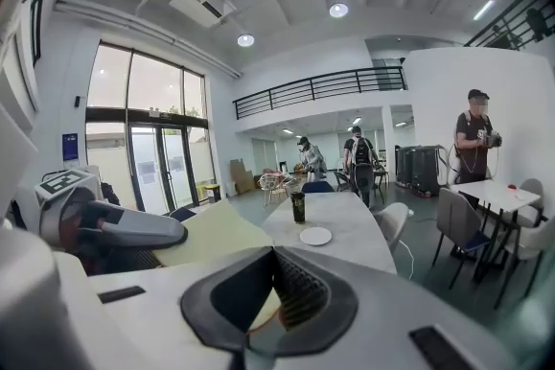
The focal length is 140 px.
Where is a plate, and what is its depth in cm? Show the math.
Position in the image: (315, 236)
Edge pixels: (299, 236), (332, 236)
Span in the image = 332 - 299 = 33 px
Actual span ≈ 16.0 cm
Depth = focal length * actual span / span in the image = 140 * 16.0 / 33 = 67.9 cm
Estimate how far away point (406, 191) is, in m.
2.754
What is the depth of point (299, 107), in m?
4.337
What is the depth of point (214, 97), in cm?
442.7
